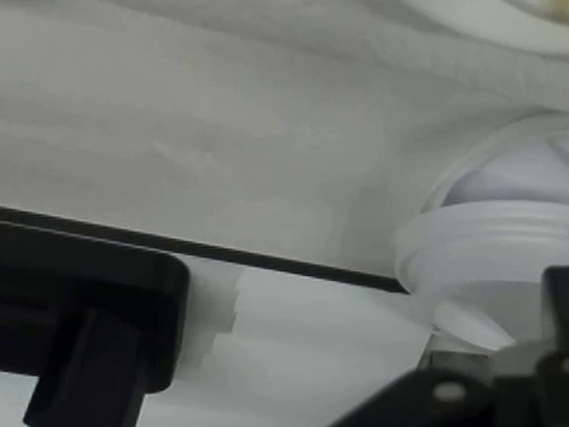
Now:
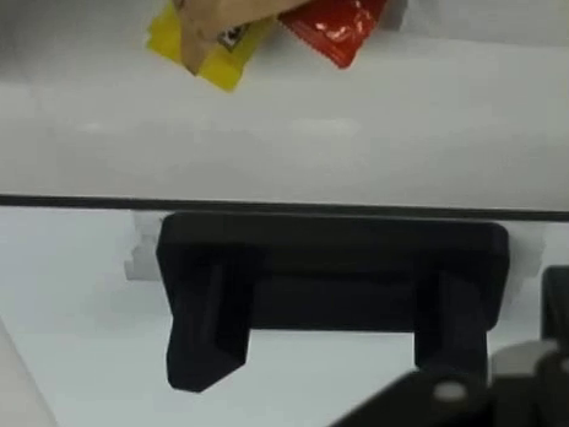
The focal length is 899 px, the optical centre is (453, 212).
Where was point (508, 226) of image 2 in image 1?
[190, 263]
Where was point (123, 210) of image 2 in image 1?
out of view
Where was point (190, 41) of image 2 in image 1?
out of view
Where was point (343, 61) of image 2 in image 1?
out of view
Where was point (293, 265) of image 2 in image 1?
out of view
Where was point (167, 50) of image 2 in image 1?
out of view
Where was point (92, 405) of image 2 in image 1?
out of view
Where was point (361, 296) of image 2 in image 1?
out of view
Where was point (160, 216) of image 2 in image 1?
out of view
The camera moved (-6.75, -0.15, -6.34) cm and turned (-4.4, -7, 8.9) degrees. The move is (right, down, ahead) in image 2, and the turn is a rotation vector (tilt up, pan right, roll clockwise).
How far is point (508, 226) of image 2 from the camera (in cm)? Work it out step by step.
Same point in image 1: (190, 263)
Lens distortion: small
With the camera's turn undone = (190, 263) rotated by (4.4, 7, -8.9) degrees = (311, 224)
Parallax in x = 311 - 508 = -197 px
Pixels from centre = 311 - 453 = -142 px
Depth = (focal length * move right - pixels from centre * move ahead) / parallax = (899 * (-6.75) - (-142) * (-6.34)) / (-197) = (-6068.25 - 900.28) / (-197) = -6968.53 / (-197) = 35.4 cm
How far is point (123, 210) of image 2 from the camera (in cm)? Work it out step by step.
Same point in image 1: out of view, so can't triangulate
Estimated depth: about 33.7 cm
